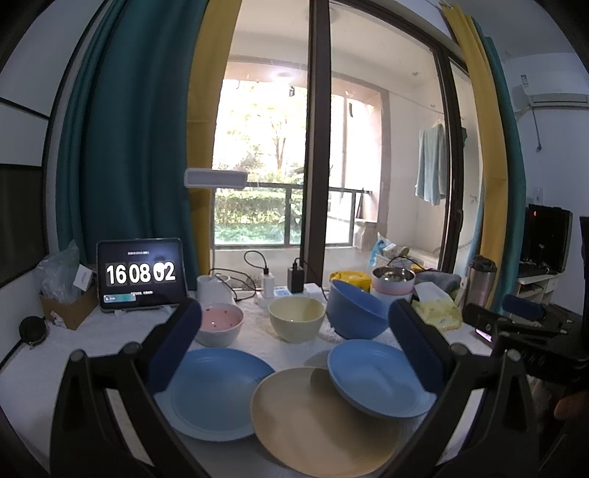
the tablet clock z distance from camera = 468mm.
pink bowl visible = Yes.
estimated depth of the tan plate = 231mm.
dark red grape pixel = Not in view.
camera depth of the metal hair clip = Not in frame.
the deeper blue plate camera depth = 299mm.
